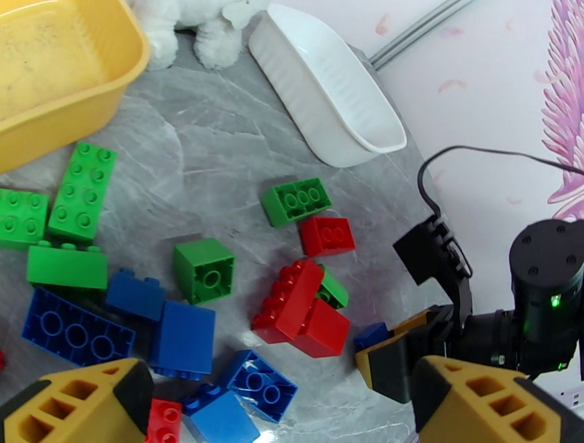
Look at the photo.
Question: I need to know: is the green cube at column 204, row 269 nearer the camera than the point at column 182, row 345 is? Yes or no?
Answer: No

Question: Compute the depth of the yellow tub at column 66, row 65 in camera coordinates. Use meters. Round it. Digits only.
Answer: 0.18

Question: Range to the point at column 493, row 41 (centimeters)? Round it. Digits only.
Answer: 45

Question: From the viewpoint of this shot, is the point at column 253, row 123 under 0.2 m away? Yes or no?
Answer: No

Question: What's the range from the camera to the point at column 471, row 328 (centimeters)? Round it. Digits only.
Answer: 19

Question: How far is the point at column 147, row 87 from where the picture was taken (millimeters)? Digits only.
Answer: 233

